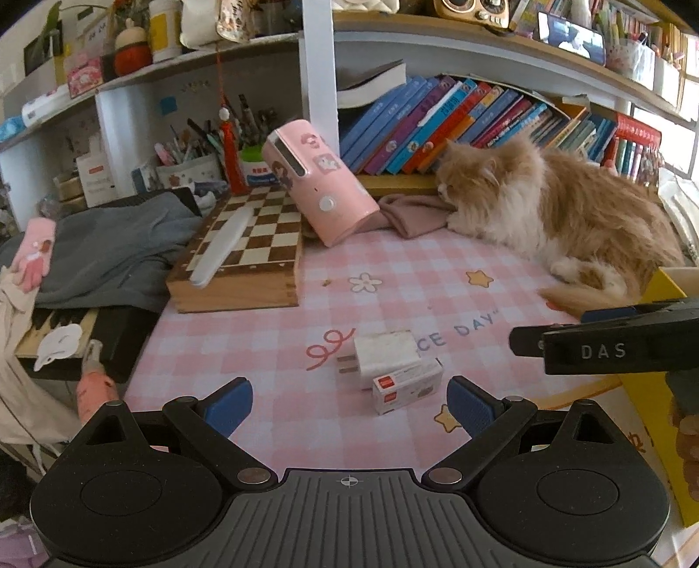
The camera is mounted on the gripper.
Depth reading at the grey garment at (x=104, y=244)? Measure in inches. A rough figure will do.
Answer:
about 14 in
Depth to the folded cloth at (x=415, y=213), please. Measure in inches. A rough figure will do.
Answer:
about 19 in
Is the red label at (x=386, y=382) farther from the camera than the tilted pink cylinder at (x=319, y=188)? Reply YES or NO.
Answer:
NO
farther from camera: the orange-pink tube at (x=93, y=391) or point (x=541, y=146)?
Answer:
point (x=541, y=146)
